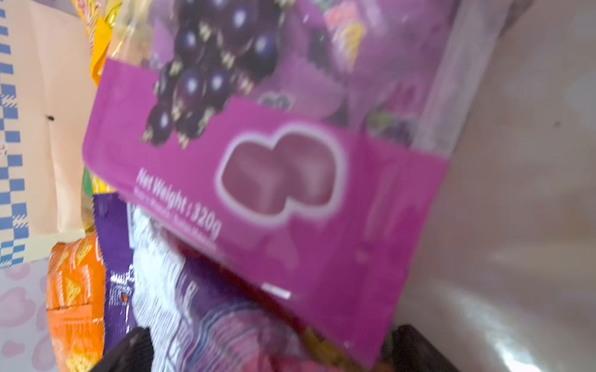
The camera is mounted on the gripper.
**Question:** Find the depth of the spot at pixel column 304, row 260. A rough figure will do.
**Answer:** Depth: 3in.

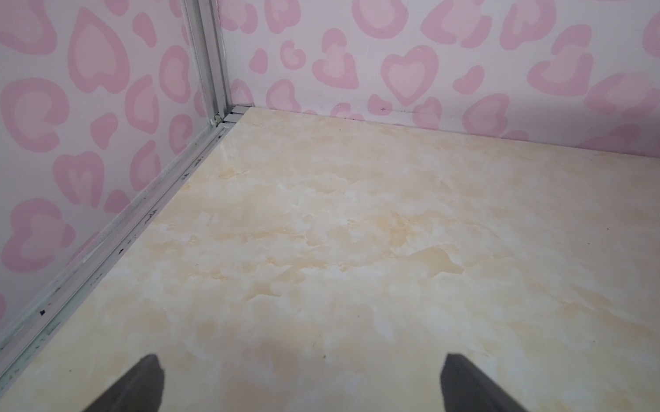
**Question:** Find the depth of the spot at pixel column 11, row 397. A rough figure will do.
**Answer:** Depth: 6in.

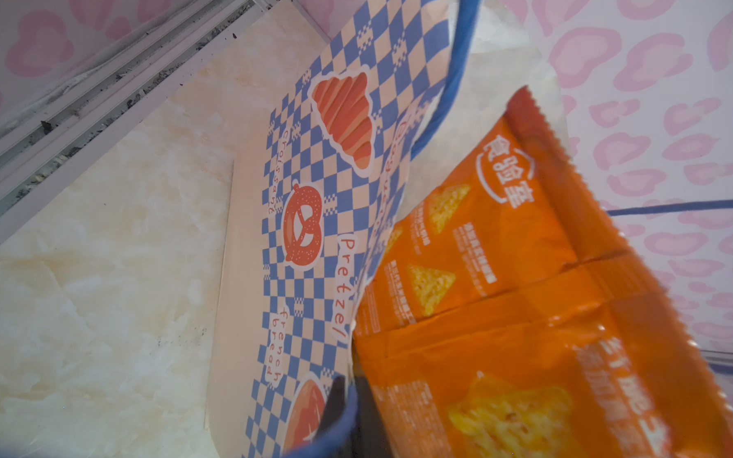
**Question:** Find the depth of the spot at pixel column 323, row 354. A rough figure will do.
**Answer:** Depth: 5in.

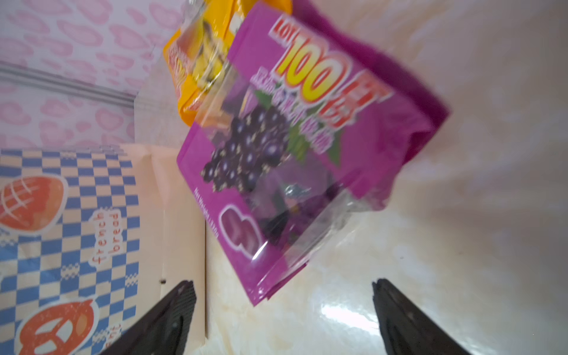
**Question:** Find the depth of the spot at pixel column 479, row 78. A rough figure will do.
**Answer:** Depth: 4in.

